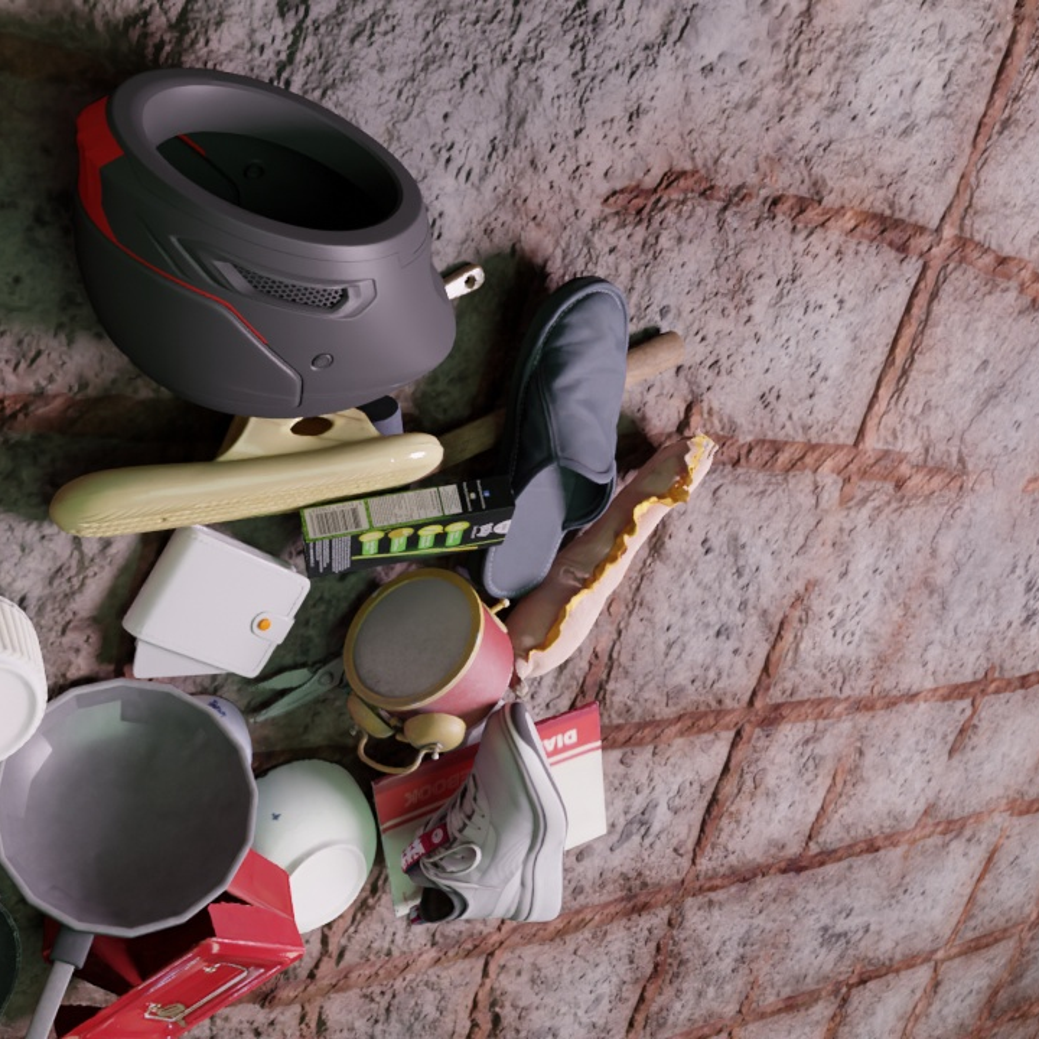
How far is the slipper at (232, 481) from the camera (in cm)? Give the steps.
Edge pixels: (48, 506), (442, 449)
Real size across the line of sight ~ 26.4 cm
Size in the image = sqrt((442 - 48)**2 + (506 - 449)**2) = 398 px
Focal length ~ 1320 px
Distance = focal length * real size / size in the image = 1320 * 26.4 / 398 = 87.6 cm
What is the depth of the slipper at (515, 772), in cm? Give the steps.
Edge pixels: (505, 704), (467, 836)
Real size across the line of sight ~ 12.4 cm
Size in the image = sqrt((505 - 467)**2 + (836 - 704)**2) = 137 px
Distance = focal length * real size / size in the image = 1320 * 12.4 / 137 = 119.5 cm
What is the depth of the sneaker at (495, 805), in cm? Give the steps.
Edge pixels: (514, 701), (514, 921)
Real size across the line of sight ~ 17.7 cm
Size in the image = 921 - 701 = 220 px
Distance = focal length * real size / size in the image = 1320 * 17.7 / 220 = 106.2 cm
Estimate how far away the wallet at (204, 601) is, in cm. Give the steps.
Edge pixels: (131, 602), (303, 601)
Real size across the line of sight ~ 12.3 cm
Size in the image = sqrt((303 - 131)**2 + (602 - 601)**2) = 172 px
Distance = focal length * real size / size in the image = 1320 * 12.3 / 172 = 94.4 cm
